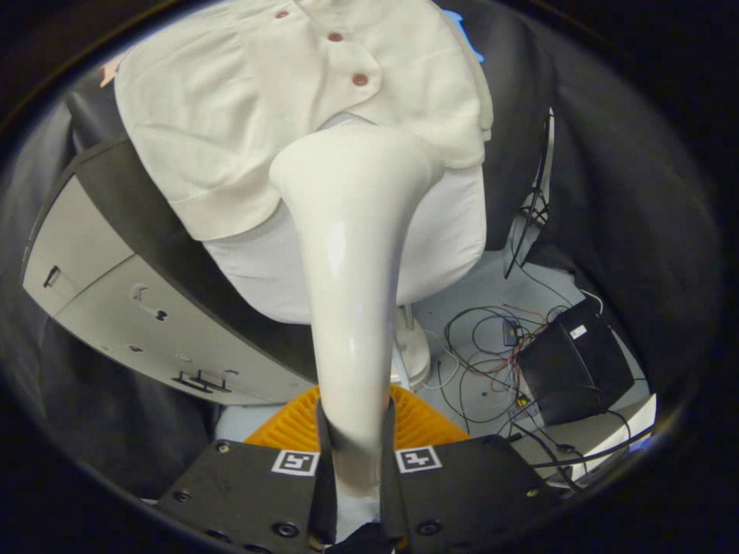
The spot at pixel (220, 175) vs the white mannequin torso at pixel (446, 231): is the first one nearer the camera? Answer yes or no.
yes
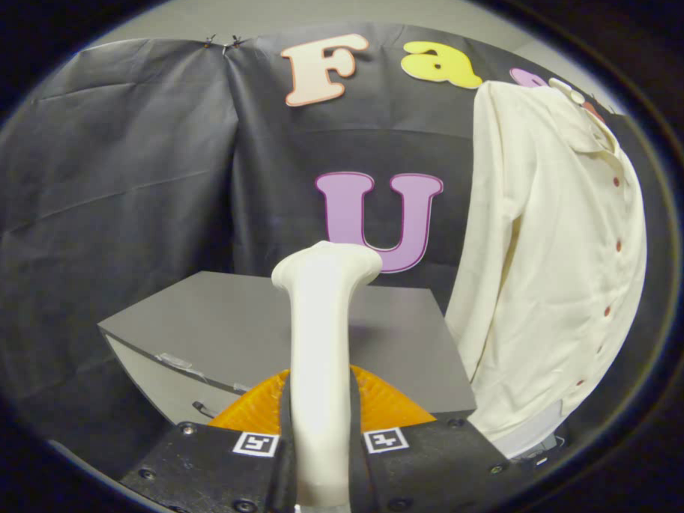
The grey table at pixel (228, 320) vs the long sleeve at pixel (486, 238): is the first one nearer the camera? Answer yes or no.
no
